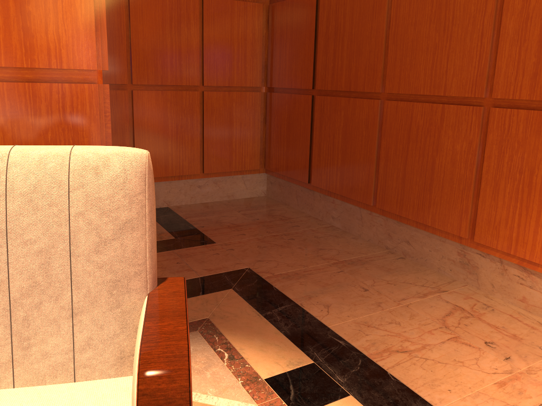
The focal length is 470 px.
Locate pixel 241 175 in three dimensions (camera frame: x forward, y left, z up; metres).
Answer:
(4.61, 0.29, 0.08)

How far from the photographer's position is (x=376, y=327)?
2.26m

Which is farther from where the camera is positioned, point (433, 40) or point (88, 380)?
point (433, 40)

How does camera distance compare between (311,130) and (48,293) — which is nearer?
(48,293)

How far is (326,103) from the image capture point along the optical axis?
3727mm

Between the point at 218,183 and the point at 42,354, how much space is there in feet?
11.0

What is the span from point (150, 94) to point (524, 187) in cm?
290

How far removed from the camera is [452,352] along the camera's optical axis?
6.78ft

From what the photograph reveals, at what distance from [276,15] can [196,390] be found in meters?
3.42

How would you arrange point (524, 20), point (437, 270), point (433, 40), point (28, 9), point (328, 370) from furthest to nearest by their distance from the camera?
point (437, 270), point (433, 40), point (524, 20), point (328, 370), point (28, 9)

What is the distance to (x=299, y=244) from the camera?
3392 mm

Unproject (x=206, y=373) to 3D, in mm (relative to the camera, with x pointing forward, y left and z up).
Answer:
(1873, 259, -757)

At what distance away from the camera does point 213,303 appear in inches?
97.1

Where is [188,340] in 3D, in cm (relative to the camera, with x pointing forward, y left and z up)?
(101, 18, -34)

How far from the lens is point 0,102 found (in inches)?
61.1

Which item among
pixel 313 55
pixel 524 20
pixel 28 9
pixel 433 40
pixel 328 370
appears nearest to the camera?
pixel 28 9

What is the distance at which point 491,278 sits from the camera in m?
2.64

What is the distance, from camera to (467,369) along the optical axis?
195cm

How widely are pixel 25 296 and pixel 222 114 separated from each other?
3.29 m

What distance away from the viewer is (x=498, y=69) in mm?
2438

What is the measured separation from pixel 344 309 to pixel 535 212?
1.07 m

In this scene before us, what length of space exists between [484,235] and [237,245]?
5.28 ft

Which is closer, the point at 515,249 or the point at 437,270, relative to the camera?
the point at 515,249
